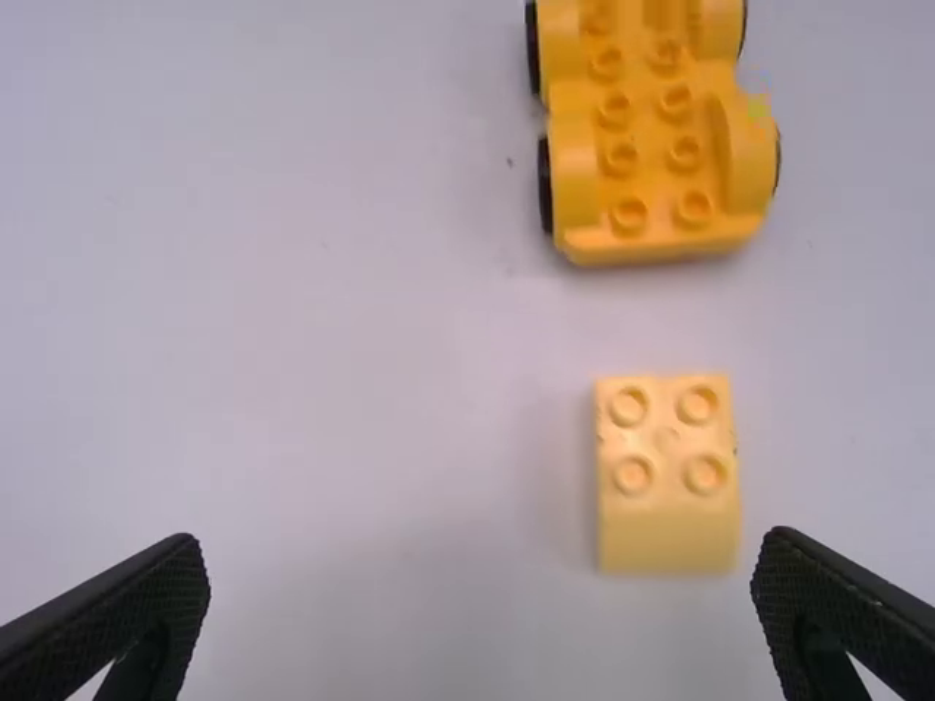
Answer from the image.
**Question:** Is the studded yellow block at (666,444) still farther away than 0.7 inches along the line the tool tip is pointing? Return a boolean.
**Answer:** true

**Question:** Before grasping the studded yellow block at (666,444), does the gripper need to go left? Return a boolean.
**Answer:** false

